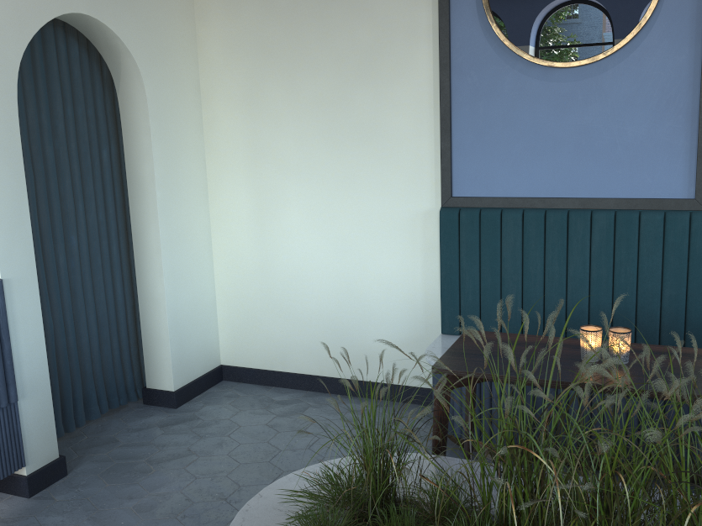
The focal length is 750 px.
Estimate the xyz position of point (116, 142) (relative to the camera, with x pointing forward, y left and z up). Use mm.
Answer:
(4254, 1338, 688)

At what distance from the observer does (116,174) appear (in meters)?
4.27

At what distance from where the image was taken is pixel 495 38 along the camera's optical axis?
3.75 meters

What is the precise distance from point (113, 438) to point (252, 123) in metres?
1.94

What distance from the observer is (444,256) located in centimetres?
401

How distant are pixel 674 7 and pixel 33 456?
3.60 m

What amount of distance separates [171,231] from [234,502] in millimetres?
1679

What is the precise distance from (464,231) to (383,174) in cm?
57

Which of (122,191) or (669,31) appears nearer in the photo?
(669,31)

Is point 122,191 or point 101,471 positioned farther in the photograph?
point 122,191

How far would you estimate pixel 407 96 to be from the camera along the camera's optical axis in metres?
3.99

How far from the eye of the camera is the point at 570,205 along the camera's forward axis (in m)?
3.75

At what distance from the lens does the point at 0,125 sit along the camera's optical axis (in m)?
3.19

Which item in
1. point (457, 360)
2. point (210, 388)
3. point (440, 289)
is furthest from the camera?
point (210, 388)

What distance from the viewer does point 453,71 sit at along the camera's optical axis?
153 inches

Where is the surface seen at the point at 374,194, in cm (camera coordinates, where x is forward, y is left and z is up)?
(418, -13, 38)

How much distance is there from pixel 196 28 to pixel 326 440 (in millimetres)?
2507

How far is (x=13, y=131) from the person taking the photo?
3246 millimetres

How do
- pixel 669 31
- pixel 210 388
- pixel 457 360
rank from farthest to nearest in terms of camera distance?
pixel 210 388
pixel 669 31
pixel 457 360

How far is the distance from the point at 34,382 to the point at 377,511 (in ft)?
6.83

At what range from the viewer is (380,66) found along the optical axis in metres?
4.02

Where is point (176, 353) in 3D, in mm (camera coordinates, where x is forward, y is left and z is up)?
(4398, 1025, -532)
